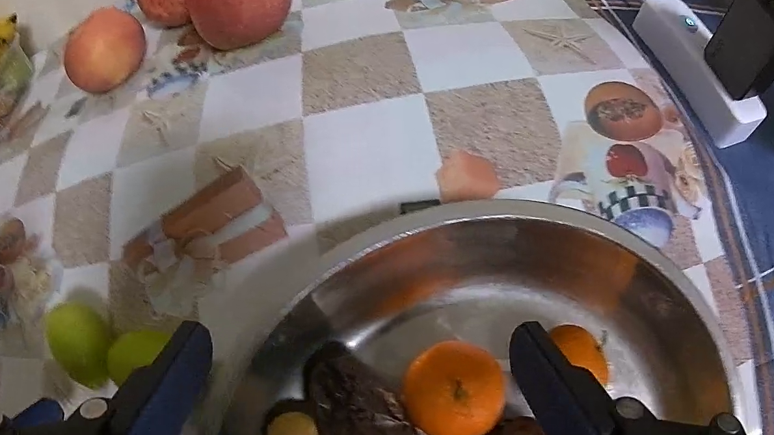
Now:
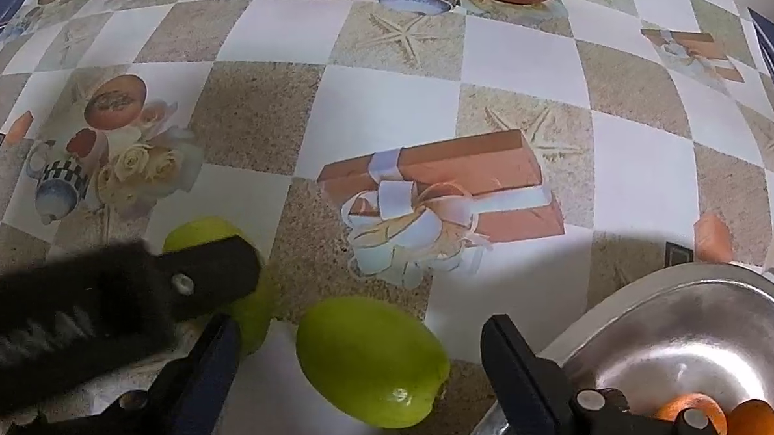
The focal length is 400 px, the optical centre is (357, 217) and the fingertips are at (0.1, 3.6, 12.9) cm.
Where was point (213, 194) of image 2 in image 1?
[71, 289]
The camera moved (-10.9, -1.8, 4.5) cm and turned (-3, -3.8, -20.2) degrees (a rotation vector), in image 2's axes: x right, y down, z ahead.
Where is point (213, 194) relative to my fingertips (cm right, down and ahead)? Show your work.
In image 1: (71, 289)
Lens distortion: too large to triangulate
Depth ≈ 17.8 cm
Right of the camera ≈ -6.8 cm
Down from the camera ≈ -1.1 cm
Offset = (right, down, depth) - fingertips = (-6.8, -1.1, 17.8) - (0.1, 3.6, 12.9) = (-6.9, -4.7, 4.9) cm
Would closing now pinch that exact spot? no
